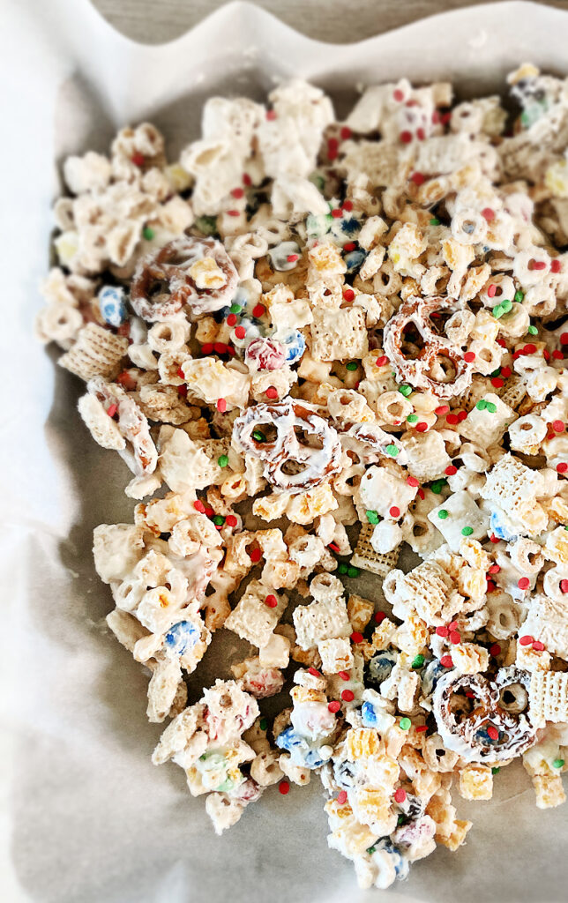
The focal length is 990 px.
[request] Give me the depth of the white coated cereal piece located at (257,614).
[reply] Roughly 0.388m.
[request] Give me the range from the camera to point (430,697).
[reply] Looks like 0.378m.
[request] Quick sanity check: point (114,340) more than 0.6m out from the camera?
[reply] Nope.
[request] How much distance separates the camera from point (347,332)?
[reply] That's 0.392m.
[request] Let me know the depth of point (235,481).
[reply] I'd estimate 0.391m.
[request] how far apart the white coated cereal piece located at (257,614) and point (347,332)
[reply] They're about 0.116m apart.
